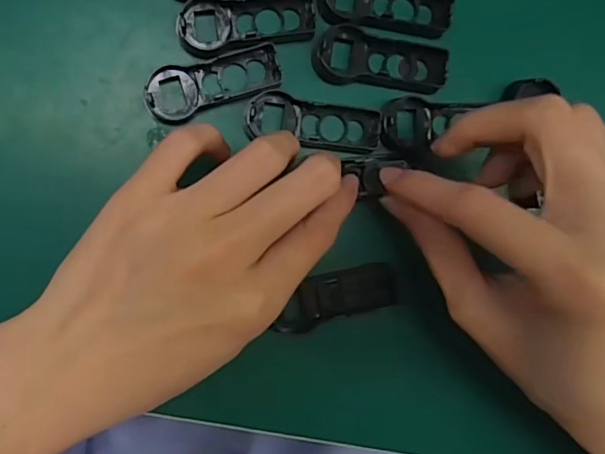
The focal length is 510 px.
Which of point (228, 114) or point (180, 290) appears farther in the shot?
point (228, 114)

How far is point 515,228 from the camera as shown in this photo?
0.170m

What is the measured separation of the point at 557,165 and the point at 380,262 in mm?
82

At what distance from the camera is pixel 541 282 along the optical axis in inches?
6.55

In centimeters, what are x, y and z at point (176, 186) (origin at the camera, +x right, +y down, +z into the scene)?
(-4.2, -1.3, 16.5)

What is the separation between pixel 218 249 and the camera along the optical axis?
0.157 meters

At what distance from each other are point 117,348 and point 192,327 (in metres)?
0.026

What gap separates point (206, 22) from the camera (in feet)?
0.675

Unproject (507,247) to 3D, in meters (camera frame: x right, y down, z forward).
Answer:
(0.062, 0.006, 0.171)

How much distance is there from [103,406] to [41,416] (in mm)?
19

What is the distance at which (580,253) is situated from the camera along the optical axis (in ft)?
0.524

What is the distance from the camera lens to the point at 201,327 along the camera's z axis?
0.156 m

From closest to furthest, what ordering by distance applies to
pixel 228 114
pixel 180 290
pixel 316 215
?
pixel 180 290, pixel 316 215, pixel 228 114

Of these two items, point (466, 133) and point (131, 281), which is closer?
point (131, 281)

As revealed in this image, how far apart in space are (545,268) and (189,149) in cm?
11.4

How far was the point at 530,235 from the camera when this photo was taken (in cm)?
16.7

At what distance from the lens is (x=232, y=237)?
0.158 m

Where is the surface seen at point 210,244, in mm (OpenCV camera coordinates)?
(-29, 5, 157)

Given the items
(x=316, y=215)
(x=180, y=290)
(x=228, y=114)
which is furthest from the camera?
(x=228, y=114)

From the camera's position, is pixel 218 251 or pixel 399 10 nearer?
pixel 218 251

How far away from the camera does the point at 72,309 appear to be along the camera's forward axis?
15.9 cm

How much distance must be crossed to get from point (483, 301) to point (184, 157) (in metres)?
0.117

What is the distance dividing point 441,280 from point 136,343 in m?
0.115
